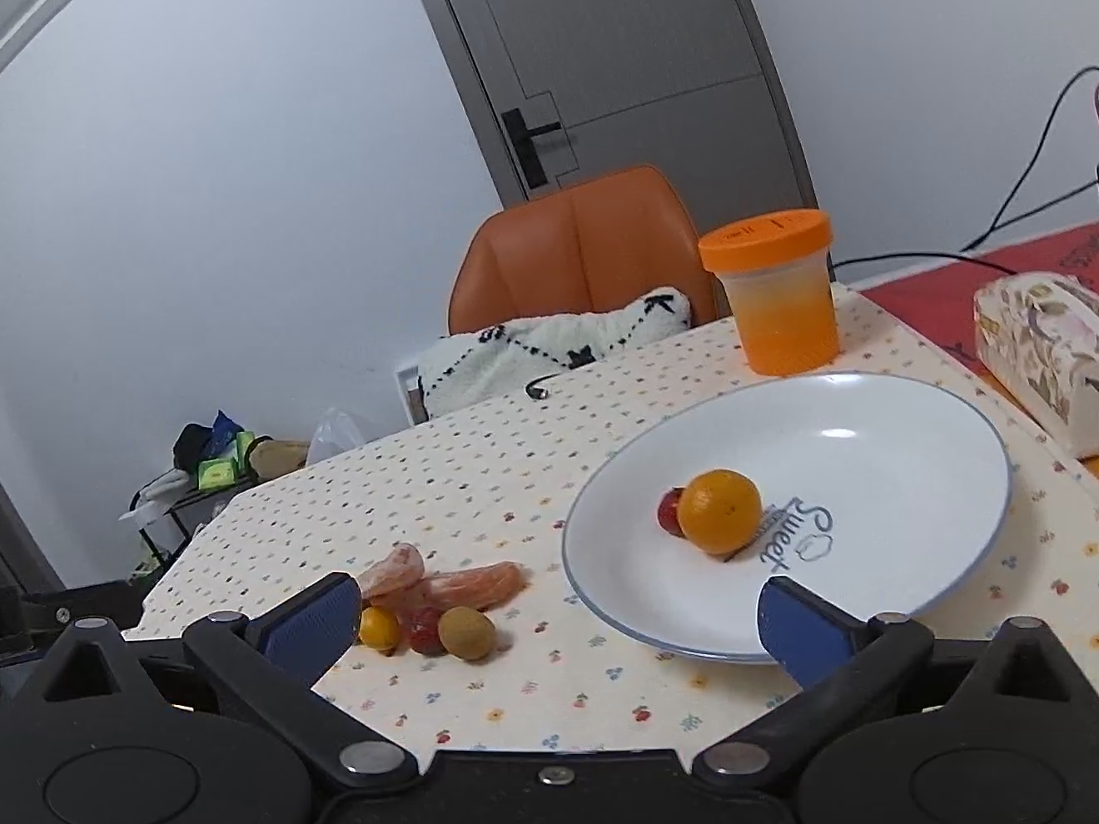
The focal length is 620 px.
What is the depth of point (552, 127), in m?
1.609
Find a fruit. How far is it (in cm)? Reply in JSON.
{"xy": [466, 633], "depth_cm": 28.2}
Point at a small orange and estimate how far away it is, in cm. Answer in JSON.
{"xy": [721, 502], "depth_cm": 27.1}
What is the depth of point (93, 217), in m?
1.639
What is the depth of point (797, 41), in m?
1.300
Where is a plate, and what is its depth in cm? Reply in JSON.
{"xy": [882, 479], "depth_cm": 27.8}
